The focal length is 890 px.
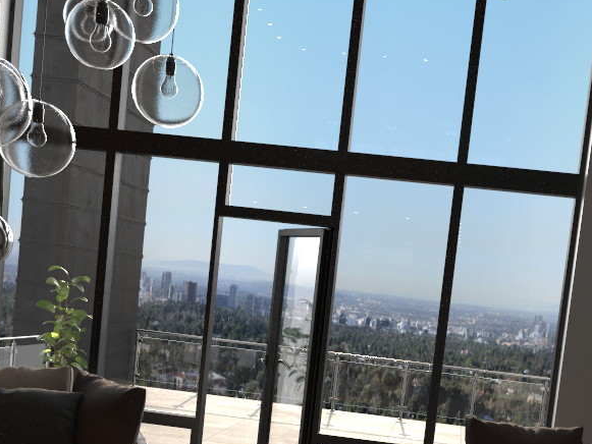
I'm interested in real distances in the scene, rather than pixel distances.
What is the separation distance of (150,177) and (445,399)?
275cm

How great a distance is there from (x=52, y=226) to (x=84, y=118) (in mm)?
842

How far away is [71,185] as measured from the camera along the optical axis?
23.0 ft

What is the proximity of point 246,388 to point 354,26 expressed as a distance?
5.93 m

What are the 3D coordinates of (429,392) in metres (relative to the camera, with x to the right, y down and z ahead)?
(0.96, 1.22, 6.30)

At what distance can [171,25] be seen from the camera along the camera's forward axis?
2933 mm

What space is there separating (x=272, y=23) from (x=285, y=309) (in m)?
2.13

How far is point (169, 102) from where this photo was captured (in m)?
3.10

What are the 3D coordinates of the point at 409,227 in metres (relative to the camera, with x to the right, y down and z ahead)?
(0.82, 0.04, 6.53)

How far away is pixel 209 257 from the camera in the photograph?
6.78 m

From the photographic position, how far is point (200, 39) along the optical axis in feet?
22.7

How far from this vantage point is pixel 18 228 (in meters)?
7.07

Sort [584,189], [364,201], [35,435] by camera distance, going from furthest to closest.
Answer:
1. [364,201]
2. [584,189]
3. [35,435]

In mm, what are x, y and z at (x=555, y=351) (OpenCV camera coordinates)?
(1839, 904, 6160)

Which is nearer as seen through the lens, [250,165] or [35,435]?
[35,435]

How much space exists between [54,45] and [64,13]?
4.08 metres

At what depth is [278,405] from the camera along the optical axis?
7.06 metres

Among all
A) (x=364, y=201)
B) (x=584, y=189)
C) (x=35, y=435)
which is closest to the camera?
(x=35, y=435)

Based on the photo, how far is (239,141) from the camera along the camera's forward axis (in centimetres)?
682

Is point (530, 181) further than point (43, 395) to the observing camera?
Yes

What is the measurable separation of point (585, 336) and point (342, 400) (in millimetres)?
1813

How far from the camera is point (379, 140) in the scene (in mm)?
6631

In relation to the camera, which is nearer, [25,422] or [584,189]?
[25,422]
